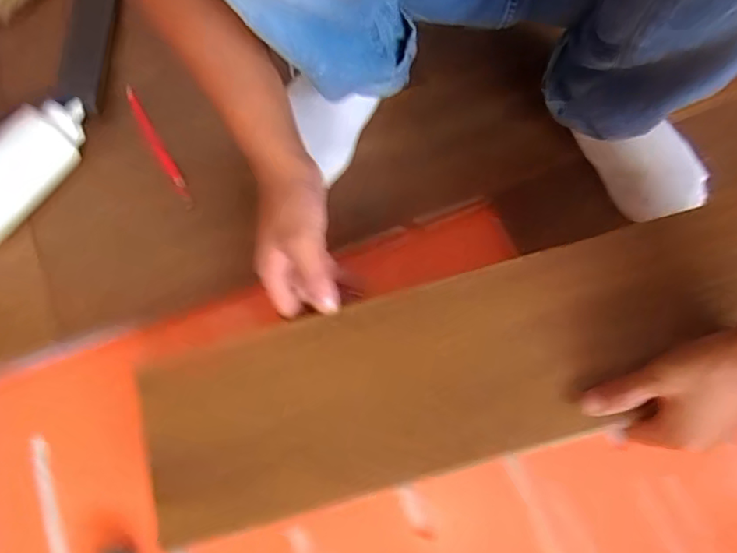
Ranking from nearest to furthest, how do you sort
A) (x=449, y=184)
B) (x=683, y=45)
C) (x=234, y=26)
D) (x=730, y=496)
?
1. (x=683, y=45)
2. (x=234, y=26)
3. (x=730, y=496)
4. (x=449, y=184)

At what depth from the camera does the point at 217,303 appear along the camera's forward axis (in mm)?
576

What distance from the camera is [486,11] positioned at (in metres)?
0.506

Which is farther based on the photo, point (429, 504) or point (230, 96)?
point (429, 504)

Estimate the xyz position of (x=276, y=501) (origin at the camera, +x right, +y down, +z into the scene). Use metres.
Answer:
(-0.076, 0.185, 0.441)

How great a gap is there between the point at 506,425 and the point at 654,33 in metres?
0.292

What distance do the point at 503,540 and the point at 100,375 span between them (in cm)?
40.9

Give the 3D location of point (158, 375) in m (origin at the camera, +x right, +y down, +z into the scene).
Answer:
(-0.181, 0.086, 0.470)

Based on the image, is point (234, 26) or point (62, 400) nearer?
point (234, 26)

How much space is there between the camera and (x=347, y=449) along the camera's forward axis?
1.507ft

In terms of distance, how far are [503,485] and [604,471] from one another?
9.2 centimetres

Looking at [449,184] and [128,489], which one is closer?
[128,489]

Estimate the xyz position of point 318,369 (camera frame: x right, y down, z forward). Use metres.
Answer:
(-0.045, 0.084, 0.485)

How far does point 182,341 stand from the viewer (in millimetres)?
558

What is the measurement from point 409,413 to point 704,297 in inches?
10.50

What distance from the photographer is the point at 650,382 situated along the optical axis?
1.286 feet

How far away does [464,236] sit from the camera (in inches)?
22.78

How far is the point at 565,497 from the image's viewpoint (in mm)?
495

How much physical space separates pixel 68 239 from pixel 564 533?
0.559m

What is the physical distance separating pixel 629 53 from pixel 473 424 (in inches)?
11.63

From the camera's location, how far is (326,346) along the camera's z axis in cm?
49.1

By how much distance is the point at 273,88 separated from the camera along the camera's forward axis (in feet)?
1.476

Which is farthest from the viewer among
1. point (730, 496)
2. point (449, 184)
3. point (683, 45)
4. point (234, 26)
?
point (449, 184)
